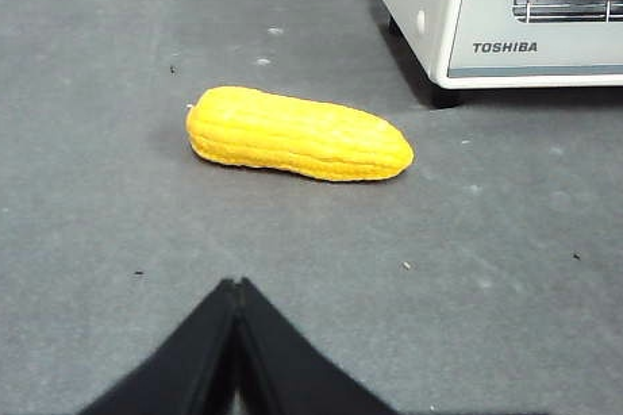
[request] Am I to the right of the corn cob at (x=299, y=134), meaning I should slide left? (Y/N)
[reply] N.
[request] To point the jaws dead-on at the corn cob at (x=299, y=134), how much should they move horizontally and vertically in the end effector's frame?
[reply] To center the corn cob at (x=299, y=134) on the tool axis, the gripper moves 0.036 metres right and 0.030 metres down.
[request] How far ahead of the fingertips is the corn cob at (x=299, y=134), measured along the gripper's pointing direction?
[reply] Projected onto the approach axis, the distance from the fingertips to the corn cob at (x=299, y=134) comes to 0.233 metres.
